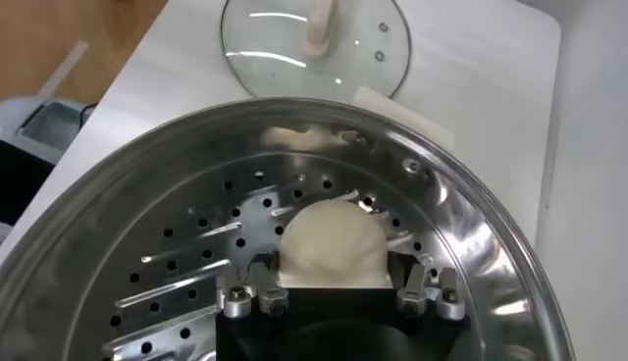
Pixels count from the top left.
From the lens, the spot at (529,223) is about 43.4 cm away.
Seen from the camera, the spot at (606,247) lies at a depth of 34.2 cm.
As far as I can tell, the spot at (56,263) is 17.4 cm from the camera.
Looking through the camera, the baozi at (331,244) is about 21.8 cm away.
Between the spot at (186,129) and the spot at (507,55), the object deeper in the scene is the spot at (507,55).
From the lens, the spot at (308,63) is about 45.6 cm away.
